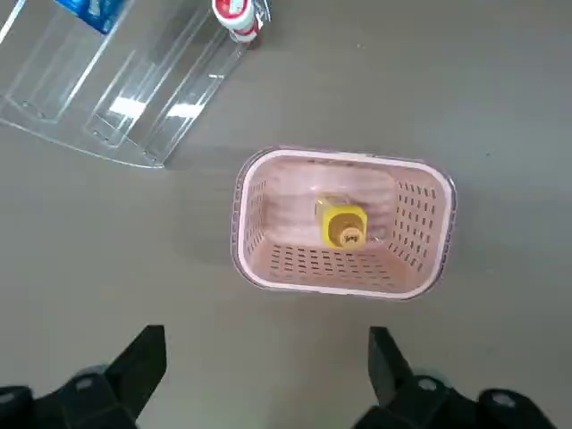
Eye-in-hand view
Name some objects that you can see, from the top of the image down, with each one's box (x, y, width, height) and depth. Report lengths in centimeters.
clear plastic tray: [0, 0, 248, 168], 59.5 cm
pink plastic basket: [231, 148, 225, 151], 56.9 cm
yellow bottle: [315, 195, 52, 55], 44.5 cm

